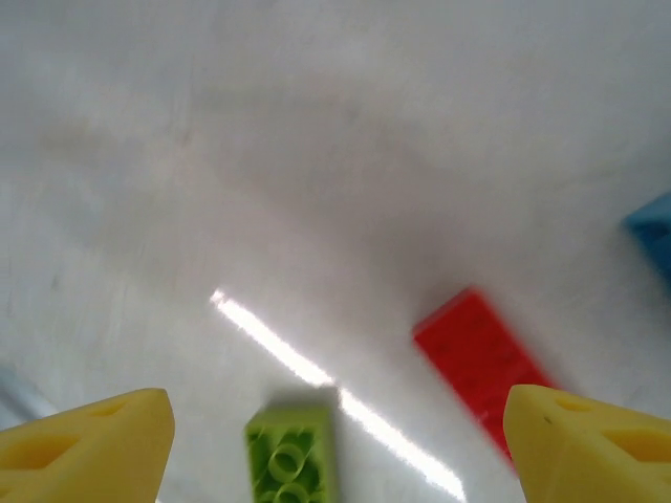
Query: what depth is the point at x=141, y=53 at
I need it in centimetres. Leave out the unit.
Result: 19.0
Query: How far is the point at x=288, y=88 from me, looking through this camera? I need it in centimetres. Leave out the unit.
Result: 17.8
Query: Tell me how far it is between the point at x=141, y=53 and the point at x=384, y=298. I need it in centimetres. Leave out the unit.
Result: 15.8
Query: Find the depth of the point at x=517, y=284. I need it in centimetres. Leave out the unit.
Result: 16.4
